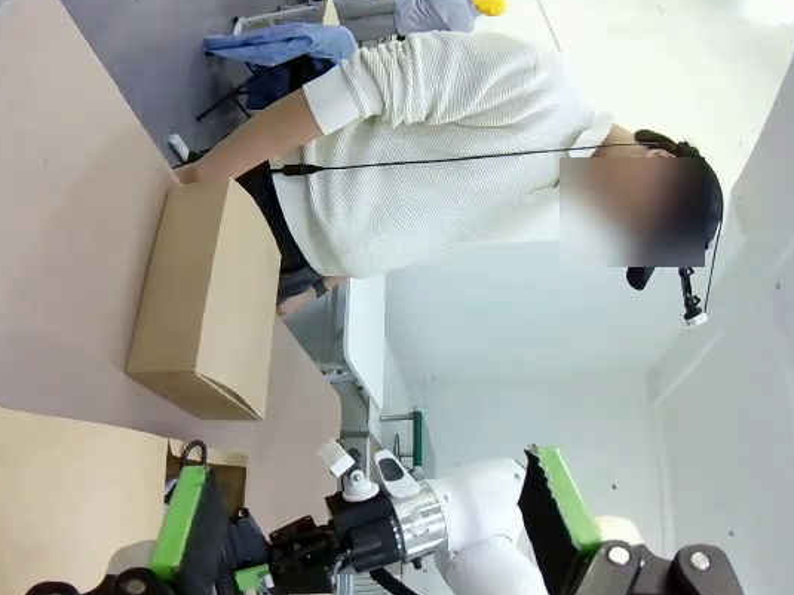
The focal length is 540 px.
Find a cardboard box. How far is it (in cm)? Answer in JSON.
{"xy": [202, 340], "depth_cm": 52.3}
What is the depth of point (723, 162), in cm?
235.4
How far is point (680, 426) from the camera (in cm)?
311.4
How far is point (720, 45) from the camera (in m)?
2.333
